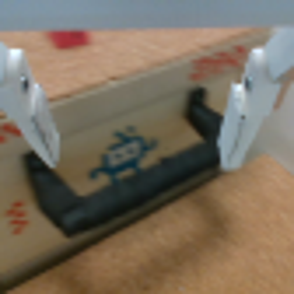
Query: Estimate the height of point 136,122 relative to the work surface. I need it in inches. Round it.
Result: It's 6 inches up.
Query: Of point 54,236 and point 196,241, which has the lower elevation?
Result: It's point 196,241.
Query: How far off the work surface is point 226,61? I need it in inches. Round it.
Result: It's 8 inches up.
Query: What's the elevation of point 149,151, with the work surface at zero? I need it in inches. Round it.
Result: It's 4 inches up.
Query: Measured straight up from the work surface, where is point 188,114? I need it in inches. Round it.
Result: It's 6 inches up.
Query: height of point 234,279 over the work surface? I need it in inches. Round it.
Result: It's 0 inches up.
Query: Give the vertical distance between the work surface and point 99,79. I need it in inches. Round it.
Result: It's 9 inches up.
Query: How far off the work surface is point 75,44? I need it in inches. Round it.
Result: Its height is 9 inches.
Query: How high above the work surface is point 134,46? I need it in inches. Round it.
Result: It's 9 inches up.
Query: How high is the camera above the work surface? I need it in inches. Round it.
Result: The camera is at 16 inches.
